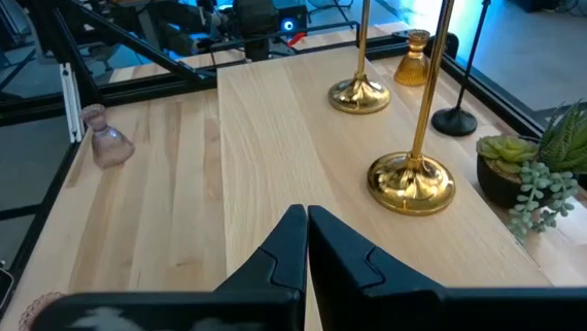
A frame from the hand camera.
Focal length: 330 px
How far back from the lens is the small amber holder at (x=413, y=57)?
Its depth is about 0.649 meters.

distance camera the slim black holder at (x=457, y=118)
The depth is 0.545 meters.

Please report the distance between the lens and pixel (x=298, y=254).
About 0.072 meters from the camera.

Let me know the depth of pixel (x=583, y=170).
0.363 meters from the camera.

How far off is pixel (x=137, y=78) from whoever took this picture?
The camera is 0.732 meters from pixel (x=137, y=78).

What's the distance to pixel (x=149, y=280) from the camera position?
Approximately 0.387 meters.

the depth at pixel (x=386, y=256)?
0.072 meters, roughly.

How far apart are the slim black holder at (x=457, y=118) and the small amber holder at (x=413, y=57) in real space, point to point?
0.171 meters or so.

